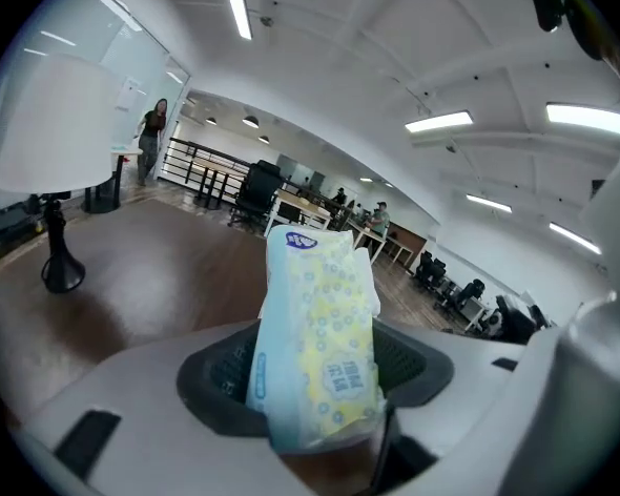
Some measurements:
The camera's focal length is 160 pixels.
Question: Distance, point (404, 290) to point (389, 132) in m? Just the number.
Answer: 3.88

Question: Straight-line distance, point (272, 193) to point (466, 229) in m? Just the number.
Answer: 5.74

Question: Please give distance of point (412, 163) from point (221, 256). Report lengths in m. Just the number.
Answer: 4.97

Question: Can you see whether point (443, 133) or point (389, 132) is farther from the camera?
Answer: point (389, 132)

